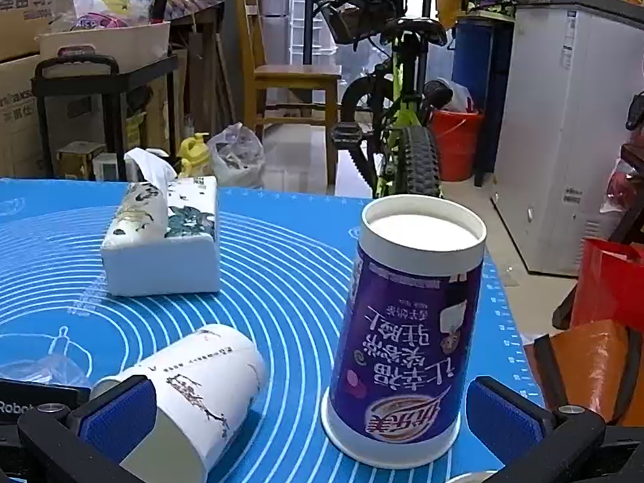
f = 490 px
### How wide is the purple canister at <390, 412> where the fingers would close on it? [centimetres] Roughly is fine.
About 6 centimetres.

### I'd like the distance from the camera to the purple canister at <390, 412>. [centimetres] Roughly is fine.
I'd say 22 centimetres.

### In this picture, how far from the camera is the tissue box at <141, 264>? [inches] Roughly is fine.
Estimated at 14 inches.

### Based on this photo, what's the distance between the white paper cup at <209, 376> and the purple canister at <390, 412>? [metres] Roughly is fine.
Estimated: 0.09 metres.

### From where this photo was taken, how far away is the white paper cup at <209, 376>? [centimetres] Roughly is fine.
Approximately 22 centimetres.

